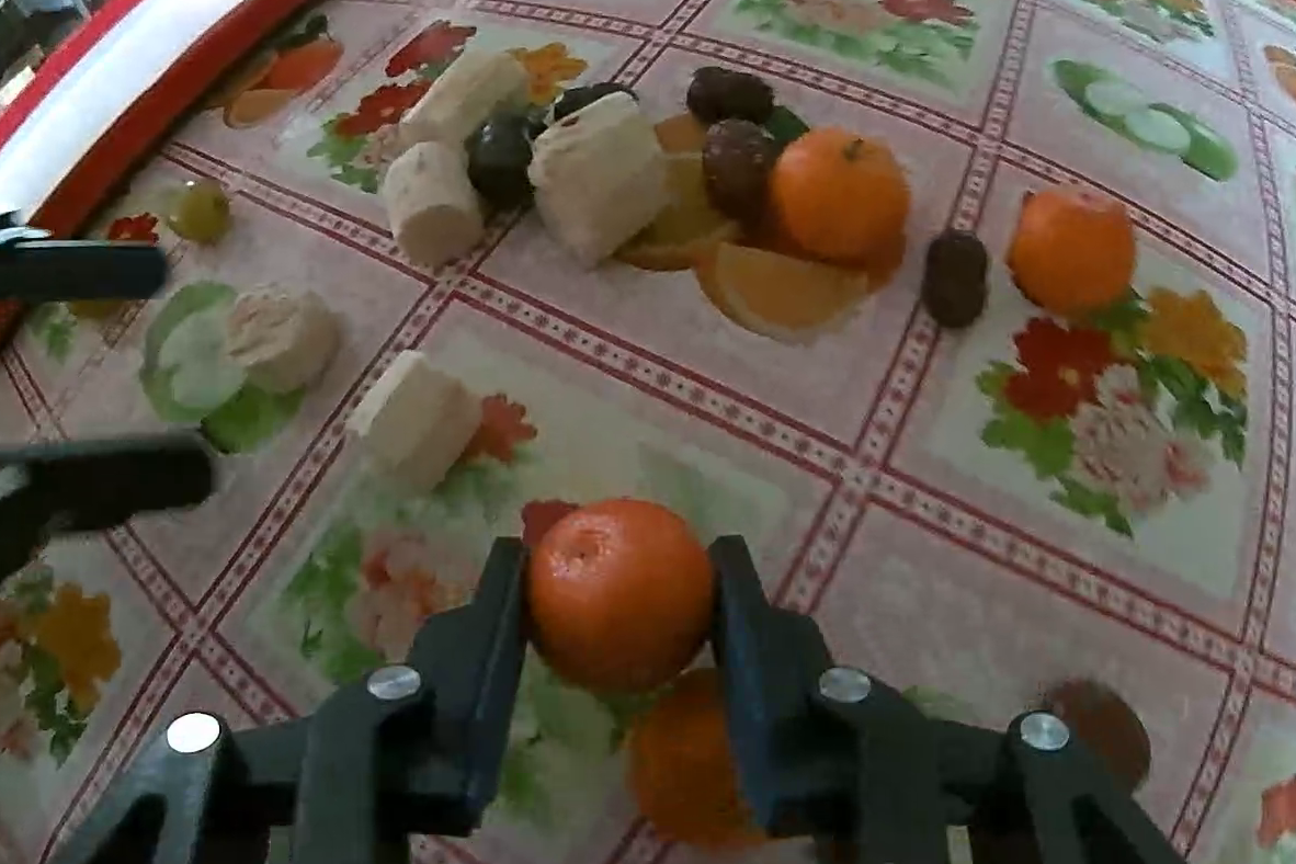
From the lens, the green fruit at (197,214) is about 20 cm away.
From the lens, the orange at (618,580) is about 10 cm away.
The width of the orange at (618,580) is 3 cm.
